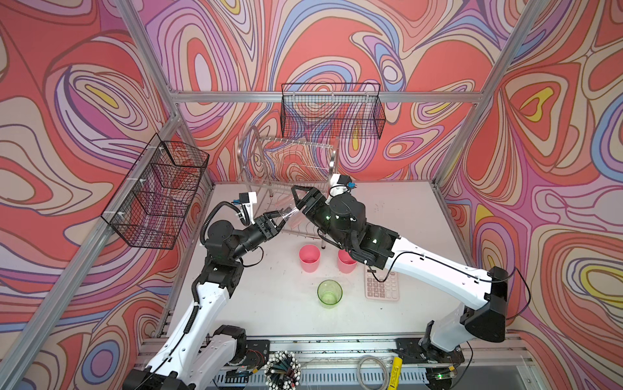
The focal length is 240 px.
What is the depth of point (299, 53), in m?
0.839
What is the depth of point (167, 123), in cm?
91.3
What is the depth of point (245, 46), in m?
0.821
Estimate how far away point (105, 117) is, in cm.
64.6
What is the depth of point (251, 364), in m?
0.720
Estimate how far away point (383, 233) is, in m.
0.509
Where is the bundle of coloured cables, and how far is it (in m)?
(283, 366), 0.602 m
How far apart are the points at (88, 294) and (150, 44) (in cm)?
77.7
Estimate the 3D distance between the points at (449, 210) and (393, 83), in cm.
67.7
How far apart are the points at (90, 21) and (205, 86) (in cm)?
33.8
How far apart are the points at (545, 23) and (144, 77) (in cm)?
126.9
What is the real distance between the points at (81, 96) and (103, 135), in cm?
9.7
